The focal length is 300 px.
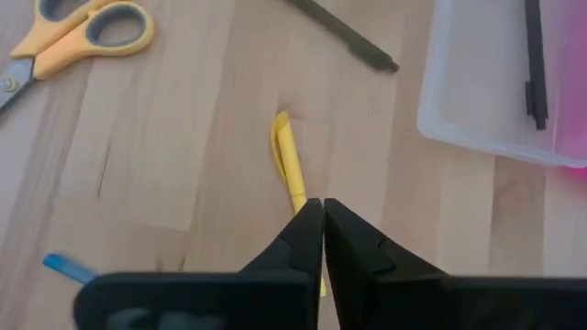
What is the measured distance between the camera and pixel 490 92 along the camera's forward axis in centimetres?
25.2

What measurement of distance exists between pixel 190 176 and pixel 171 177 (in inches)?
0.53

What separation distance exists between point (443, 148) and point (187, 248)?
0.21 metres

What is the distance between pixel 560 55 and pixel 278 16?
25.3 cm

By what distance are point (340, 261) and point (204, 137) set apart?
0.17 m

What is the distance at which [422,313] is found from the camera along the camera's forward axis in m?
0.04

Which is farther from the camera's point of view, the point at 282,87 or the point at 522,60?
the point at 522,60

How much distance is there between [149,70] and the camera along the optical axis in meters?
0.22

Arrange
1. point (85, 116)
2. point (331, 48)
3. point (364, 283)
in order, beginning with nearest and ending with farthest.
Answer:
point (364, 283) < point (85, 116) < point (331, 48)

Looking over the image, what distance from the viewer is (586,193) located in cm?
25.5

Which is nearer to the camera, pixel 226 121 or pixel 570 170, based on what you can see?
pixel 226 121

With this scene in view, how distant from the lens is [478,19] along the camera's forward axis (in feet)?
0.86

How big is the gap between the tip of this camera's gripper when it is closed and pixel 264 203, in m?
0.12

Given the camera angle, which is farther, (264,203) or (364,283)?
(264,203)

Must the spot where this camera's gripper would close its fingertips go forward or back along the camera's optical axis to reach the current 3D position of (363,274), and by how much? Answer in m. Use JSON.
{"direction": "back", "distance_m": 0.045}

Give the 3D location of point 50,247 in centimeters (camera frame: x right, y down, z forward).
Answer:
(-16.2, 5.6, 19.7)

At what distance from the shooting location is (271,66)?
23.4cm

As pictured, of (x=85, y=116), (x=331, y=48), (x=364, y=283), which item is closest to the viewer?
(x=364, y=283)

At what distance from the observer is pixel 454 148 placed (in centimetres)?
24.5

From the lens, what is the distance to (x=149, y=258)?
20.4 centimetres

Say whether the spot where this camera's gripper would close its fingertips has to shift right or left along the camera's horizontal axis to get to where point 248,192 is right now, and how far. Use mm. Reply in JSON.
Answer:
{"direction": "left", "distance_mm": 44}

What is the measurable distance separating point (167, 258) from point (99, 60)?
6.07 inches

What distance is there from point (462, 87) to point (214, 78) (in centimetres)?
20.6

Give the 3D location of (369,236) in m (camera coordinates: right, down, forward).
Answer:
(0.019, 0.018, 0.075)

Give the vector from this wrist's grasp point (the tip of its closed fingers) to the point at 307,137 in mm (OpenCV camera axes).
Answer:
(1, -40, 121)

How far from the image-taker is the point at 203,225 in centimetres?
21.1

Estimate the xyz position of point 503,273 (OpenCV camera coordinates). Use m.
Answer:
(0.170, 0.088, 0.237)
